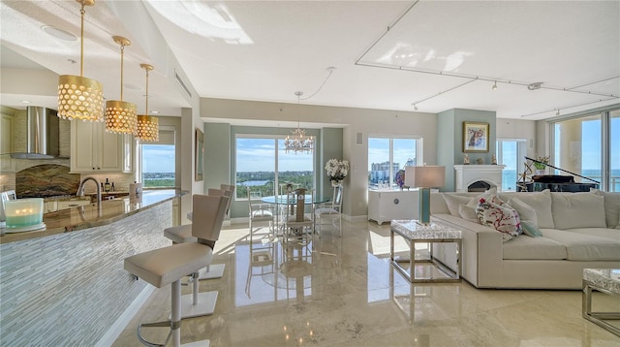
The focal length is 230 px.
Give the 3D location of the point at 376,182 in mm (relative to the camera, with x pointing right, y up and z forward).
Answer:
(1760, -244, 6215)

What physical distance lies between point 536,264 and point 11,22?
4996mm

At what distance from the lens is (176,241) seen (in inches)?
89.7

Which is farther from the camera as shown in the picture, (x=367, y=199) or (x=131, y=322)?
(x=367, y=199)

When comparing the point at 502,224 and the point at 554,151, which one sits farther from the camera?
the point at 554,151

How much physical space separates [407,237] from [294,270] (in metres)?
1.48

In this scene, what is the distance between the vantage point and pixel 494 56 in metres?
3.13

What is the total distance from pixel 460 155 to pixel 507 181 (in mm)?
2521

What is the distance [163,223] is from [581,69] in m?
6.38

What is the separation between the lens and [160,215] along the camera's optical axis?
9.36ft

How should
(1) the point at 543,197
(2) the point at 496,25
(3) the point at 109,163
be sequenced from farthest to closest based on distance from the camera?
(3) the point at 109,163 > (1) the point at 543,197 > (2) the point at 496,25

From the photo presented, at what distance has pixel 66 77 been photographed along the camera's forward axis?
56.0 inches

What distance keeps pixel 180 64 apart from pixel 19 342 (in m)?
3.21

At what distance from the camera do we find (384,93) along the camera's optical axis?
4.71 m

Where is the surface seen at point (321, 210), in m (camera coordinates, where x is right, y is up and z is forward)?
(0.22, -0.73, 4.57)

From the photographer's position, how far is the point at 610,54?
3076mm

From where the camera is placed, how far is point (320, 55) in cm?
308

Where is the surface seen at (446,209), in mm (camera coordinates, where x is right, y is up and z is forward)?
(2007, -536, 3455)

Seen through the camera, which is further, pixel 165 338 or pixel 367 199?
pixel 367 199

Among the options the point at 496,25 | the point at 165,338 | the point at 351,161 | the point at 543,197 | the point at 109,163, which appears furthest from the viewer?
the point at 351,161

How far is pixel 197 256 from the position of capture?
1.52m

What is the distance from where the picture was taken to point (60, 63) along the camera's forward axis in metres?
2.30

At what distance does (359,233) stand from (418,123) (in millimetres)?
3456
